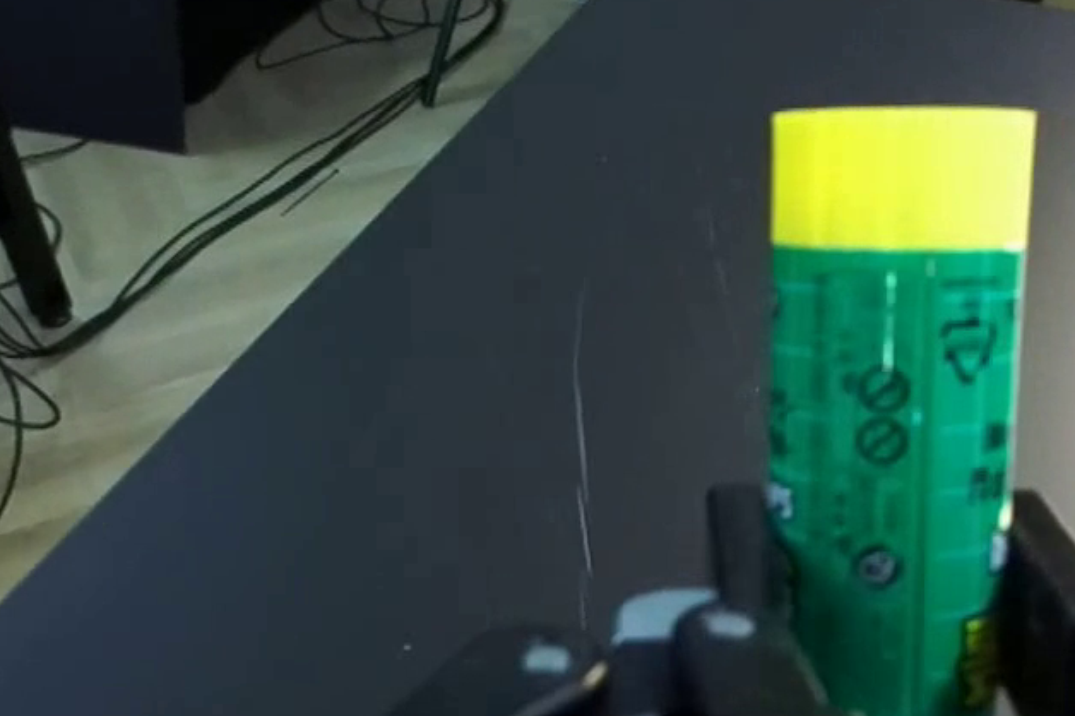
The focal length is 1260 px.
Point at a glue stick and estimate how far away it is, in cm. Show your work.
Position in the image: (897, 180)
Edges: (771, 469), (1009, 472)
Apparent size = sqrt((1009 - 771)**2 + (472 - 469)**2) = 238 px
Physical size ~ 2.8 cm
Distance from the camera = focal length * physical size / apparent size = 1260 * 2.8 / 238 = 14.8 cm
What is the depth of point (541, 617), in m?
0.401
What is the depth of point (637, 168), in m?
0.606
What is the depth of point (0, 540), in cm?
147.1
